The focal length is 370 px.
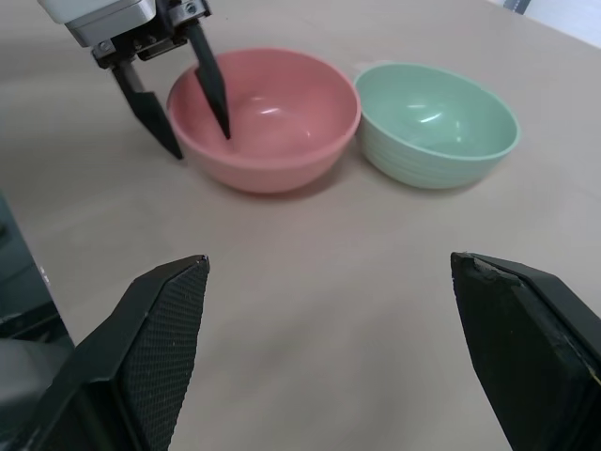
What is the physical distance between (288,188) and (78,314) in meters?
0.15

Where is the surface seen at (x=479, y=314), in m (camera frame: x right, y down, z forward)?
(0.042, 0.020, 0.084)

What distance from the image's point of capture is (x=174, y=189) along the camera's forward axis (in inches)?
10.73

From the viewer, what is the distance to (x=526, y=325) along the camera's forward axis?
0.07m

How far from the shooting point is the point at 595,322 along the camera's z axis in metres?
0.06

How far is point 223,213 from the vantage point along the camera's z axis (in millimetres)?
264

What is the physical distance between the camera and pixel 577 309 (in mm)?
65

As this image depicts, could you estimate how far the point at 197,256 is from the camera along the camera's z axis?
0.10 meters

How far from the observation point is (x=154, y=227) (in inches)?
9.88

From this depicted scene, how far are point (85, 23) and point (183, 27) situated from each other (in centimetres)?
5.7

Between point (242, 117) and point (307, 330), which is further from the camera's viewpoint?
point (242, 117)

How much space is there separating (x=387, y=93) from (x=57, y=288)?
30.1cm

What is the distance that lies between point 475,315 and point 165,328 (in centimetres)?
6.9

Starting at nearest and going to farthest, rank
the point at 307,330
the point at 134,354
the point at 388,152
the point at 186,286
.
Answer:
the point at 134,354
the point at 186,286
the point at 307,330
the point at 388,152

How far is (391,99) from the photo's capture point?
344mm

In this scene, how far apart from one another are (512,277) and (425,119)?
1.031 ft

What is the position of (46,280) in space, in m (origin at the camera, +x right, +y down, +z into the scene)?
(-0.148, 0.033, 0.219)

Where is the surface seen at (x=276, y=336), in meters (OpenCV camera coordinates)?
(-0.010, 0.062, 0.207)

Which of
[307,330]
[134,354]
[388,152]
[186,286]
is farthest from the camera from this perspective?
[388,152]

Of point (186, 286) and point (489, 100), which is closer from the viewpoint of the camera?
point (186, 286)

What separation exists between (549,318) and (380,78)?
30.5 centimetres

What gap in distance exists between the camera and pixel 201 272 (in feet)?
0.32

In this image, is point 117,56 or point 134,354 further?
point 117,56
